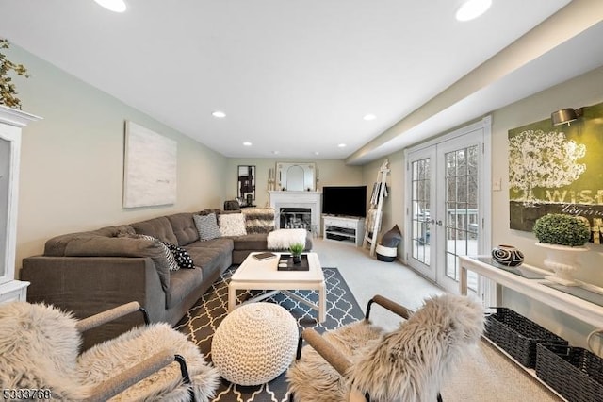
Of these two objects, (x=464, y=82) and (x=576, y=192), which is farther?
(x=464, y=82)

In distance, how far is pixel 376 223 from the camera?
468 cm

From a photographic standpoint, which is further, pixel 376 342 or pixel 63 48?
pixel 63 48

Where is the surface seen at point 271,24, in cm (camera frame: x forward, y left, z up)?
(139, 18, 110)

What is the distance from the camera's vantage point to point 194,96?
8.04 feet

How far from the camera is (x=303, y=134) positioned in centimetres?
388

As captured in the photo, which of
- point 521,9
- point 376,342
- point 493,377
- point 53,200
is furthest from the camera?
point 53,200

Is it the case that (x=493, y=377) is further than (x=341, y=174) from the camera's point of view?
No

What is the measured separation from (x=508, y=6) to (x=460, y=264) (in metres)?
1.96

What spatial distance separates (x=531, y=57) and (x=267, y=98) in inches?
83.5

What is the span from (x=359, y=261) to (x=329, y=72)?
3.25 metres

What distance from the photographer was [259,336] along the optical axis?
1.45 metres

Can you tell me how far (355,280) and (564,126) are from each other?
2.58 metres

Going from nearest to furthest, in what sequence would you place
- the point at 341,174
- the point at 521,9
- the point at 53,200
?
the point at 521,9 < the point at 53,200 < the point at 341,174

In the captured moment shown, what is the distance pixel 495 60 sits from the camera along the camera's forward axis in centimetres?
166

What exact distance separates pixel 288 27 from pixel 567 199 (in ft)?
7.59

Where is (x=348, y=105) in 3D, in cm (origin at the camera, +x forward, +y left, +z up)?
(261, -54, 111)

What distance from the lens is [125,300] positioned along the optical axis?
1599 millimetres

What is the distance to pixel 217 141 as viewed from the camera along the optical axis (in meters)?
4.45

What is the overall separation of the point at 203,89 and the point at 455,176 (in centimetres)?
316

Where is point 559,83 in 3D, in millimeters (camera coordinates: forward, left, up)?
(1696, -1949, 887)

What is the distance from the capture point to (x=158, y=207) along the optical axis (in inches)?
132

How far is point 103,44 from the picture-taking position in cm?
162
